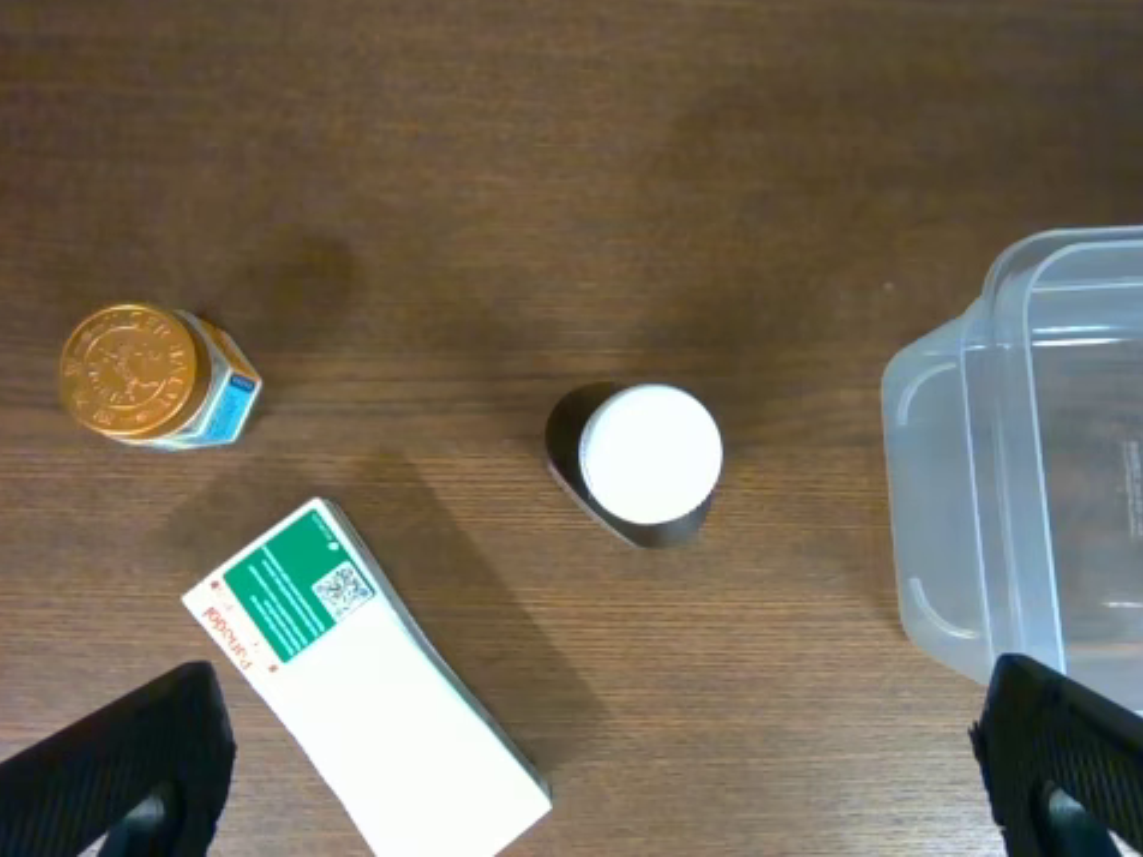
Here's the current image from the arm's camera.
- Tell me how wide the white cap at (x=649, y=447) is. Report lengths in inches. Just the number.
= 1.2
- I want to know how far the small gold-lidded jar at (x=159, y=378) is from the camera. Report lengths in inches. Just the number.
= 8.6
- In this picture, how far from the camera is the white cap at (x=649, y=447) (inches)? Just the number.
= 6.4
